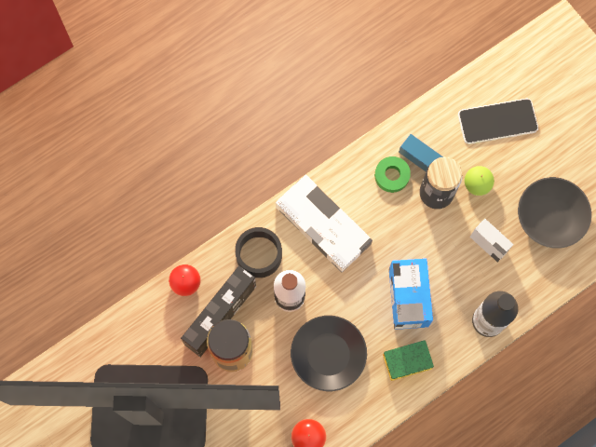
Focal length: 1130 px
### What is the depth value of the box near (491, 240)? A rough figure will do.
The distance between the lens and the box near (491, 240) is 2.2 metres.

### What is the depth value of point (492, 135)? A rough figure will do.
The distance between the lens and point (492, 135) is 2.3 metres.

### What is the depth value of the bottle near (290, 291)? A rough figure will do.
The distance between the lens and the bottle near (290, 291) is 2.1 metres.

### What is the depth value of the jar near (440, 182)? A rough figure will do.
The distance between the lens and the jar near (440, 182) is 2.2 metres.

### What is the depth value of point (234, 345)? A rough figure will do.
The distance between the lens and point (234, 345) is 2.1 metres.

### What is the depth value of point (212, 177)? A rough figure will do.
The distance between the lens and point (212, 177) is 3.0 metres.

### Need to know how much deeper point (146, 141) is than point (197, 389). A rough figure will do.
Compared with point (197, 389), point (146, 141) is farther from the lens by 1.2 metres.

